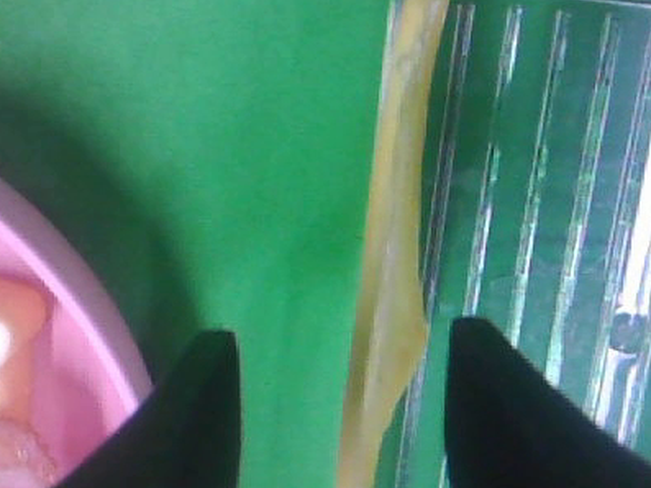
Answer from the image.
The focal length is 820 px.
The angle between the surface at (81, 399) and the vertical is 83°.
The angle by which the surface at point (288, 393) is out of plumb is 90°.
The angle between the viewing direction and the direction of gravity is 19°.
